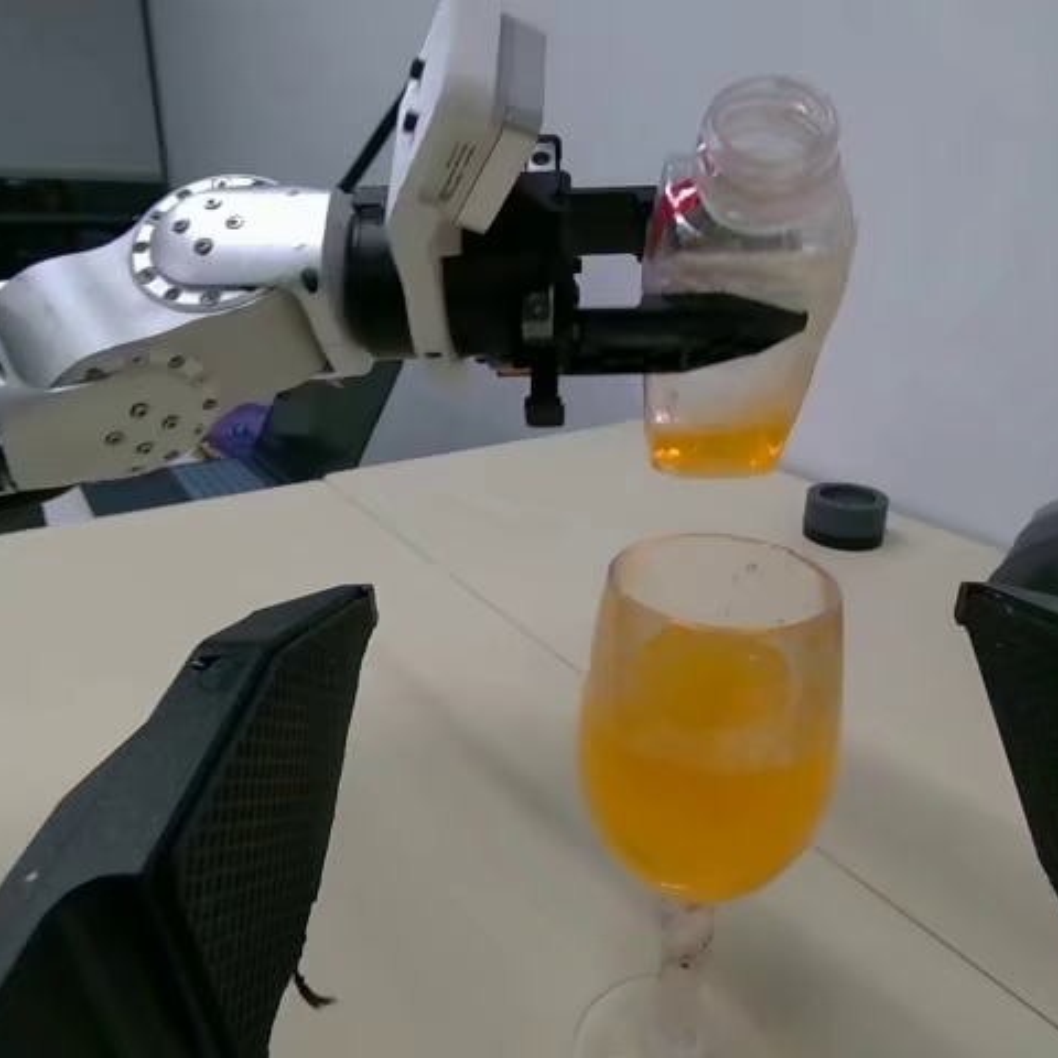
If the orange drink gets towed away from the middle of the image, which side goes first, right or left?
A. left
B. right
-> B
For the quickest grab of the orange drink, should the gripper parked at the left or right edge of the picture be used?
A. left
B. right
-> B
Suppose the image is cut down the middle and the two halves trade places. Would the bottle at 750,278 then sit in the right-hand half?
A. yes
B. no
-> B
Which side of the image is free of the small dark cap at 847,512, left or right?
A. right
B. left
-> B
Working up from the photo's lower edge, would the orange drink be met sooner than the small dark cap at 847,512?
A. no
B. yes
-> B
